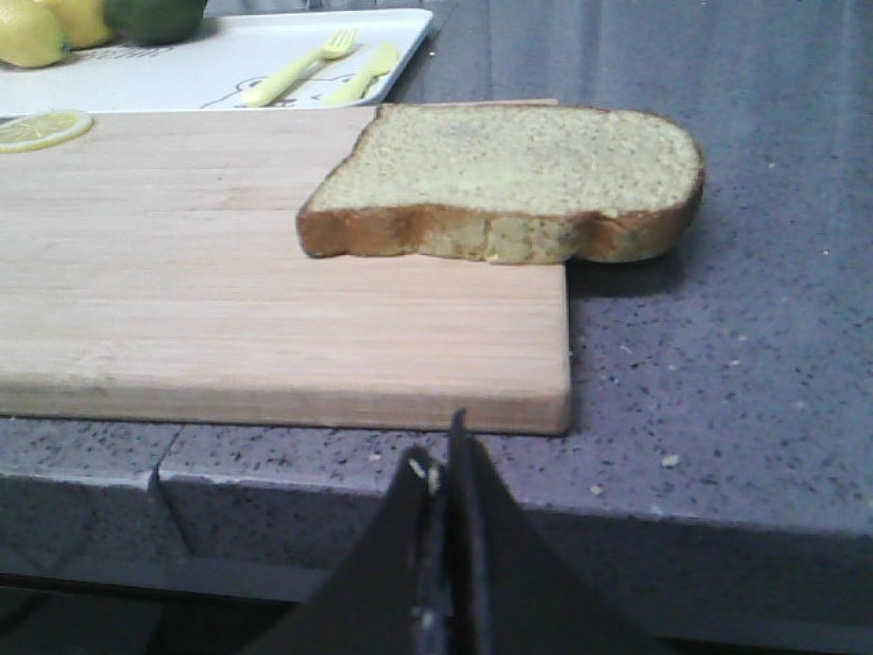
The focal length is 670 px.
Sorting the image centre and the board seen at (272, 300) by x descending, which comes first, the centre or the object?
the centre
If someone accidentally deleted half the image and the part of the board seen at (272, 300) vanished, which half went, right or left?
left
